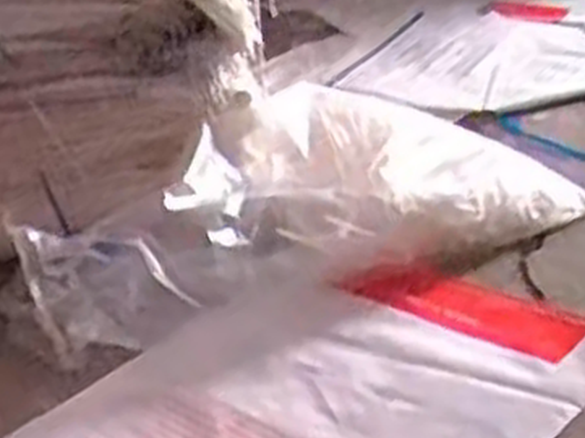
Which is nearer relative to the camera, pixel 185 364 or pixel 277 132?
pixel 185 364

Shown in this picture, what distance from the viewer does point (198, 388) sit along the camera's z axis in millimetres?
1364

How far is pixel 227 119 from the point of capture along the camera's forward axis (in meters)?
1.541

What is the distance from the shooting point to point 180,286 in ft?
4.522

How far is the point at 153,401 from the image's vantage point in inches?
53.01

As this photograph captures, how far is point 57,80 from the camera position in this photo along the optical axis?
1497 millimetres

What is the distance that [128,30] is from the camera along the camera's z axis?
1445 millimetres

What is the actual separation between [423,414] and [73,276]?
464 mm

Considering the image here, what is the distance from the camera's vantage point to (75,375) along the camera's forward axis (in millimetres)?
1407

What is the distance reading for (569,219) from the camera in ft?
5.406

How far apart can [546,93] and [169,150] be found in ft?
3.432

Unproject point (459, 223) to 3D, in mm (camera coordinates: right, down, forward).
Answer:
(227, 6, 1509)

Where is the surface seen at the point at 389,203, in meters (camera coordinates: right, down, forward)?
(0.130, -0.021, 1.485)

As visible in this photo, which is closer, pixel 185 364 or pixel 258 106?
pixel 185 364

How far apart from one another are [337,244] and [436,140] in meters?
0.289

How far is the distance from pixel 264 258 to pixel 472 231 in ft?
0.938

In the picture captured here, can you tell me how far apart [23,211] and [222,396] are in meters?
0.453

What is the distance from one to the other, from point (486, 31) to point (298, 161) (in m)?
1.086

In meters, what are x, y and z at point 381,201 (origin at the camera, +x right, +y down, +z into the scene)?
(0.119, -0.023, 1.486)

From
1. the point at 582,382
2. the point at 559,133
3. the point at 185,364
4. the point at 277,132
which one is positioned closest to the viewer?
the point at 582,382

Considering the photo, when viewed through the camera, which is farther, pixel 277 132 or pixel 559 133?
pixel 559 133

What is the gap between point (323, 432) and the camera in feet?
4.103

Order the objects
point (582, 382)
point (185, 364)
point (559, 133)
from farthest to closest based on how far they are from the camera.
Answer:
point (559, 133)
point (185, 364)
point (582, 382)
